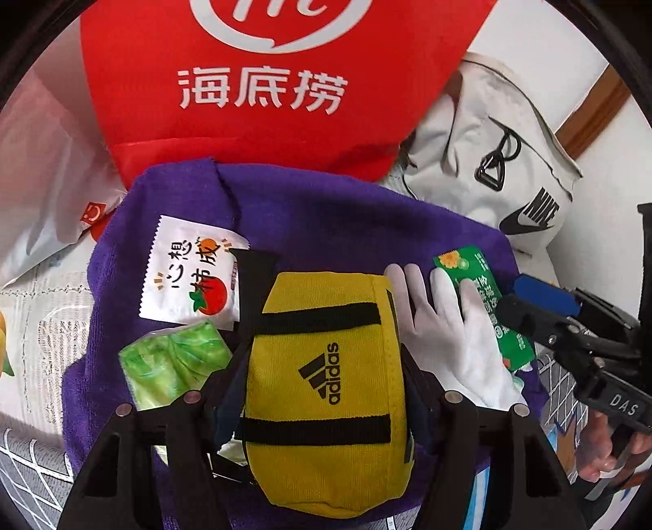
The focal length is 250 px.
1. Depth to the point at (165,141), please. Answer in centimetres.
I'd say 12.2 centimetres.
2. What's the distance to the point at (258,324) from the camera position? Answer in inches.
Its depth is about 4.4 inches.
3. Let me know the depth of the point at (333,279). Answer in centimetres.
11.8 centimetres or so.
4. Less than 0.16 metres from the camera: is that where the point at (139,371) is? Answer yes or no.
yes
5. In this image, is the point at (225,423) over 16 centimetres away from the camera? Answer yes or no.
no
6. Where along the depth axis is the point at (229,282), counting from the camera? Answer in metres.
I'd estimate 0.141 metres.
